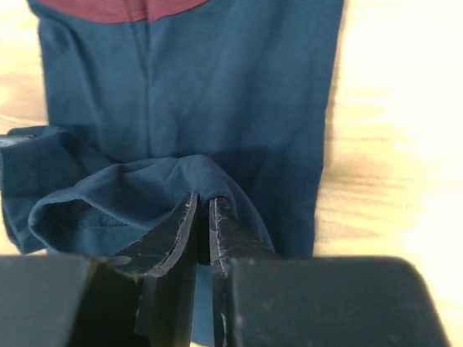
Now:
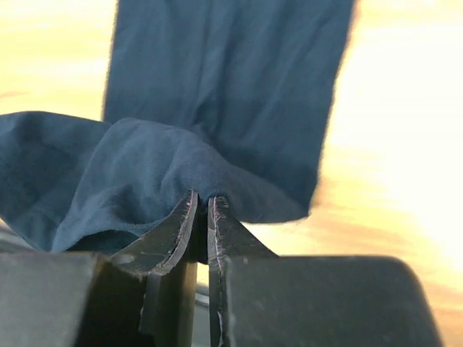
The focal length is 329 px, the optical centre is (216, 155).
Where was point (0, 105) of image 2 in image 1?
out of view
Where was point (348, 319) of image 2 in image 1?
on the gripper
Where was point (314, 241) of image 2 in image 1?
out of view
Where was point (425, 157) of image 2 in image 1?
out of view
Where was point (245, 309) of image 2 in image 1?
on the gripper
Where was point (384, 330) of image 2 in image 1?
on the gripper
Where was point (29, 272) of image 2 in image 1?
on the gripper
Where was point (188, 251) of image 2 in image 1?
on the gripper
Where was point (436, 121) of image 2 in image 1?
out of view
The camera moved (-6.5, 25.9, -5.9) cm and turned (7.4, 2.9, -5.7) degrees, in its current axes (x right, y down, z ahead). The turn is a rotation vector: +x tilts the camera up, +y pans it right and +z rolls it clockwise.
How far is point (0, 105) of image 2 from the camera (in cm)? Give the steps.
Same point in image 1: out of view, so can't triangulate
Depth ≈ 43.1 cm
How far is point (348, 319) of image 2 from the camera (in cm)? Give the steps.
Same point in image 1: it moves with the camera, so can't triangulate
Depth ≈ 3.0 cm
